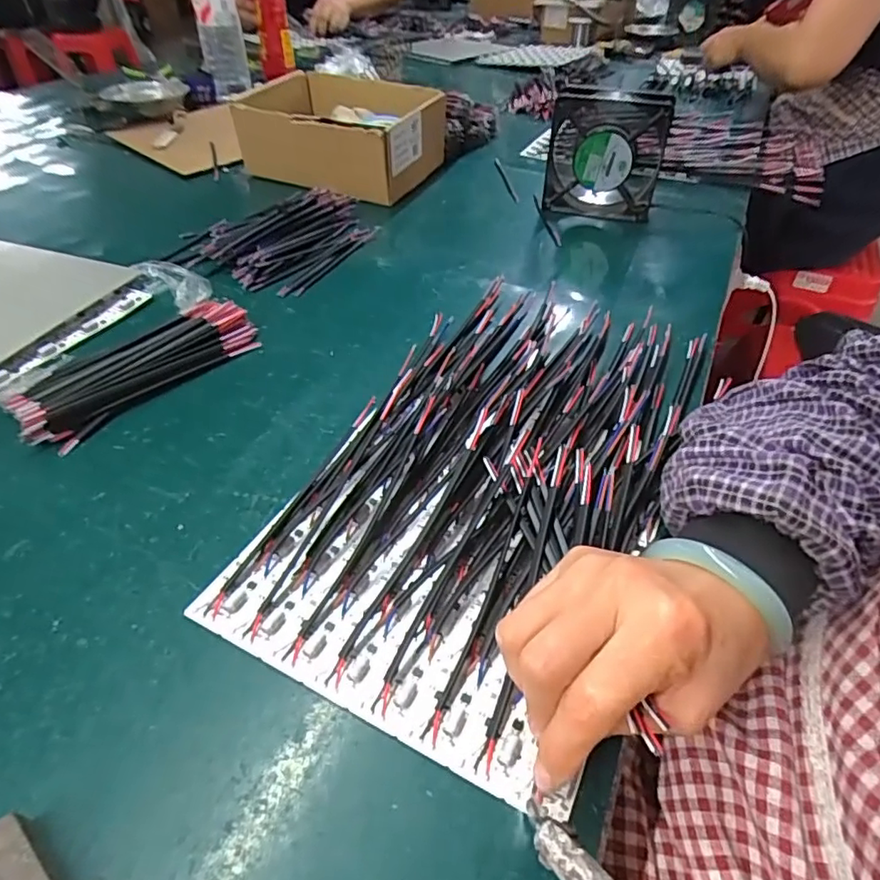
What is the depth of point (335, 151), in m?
0.675
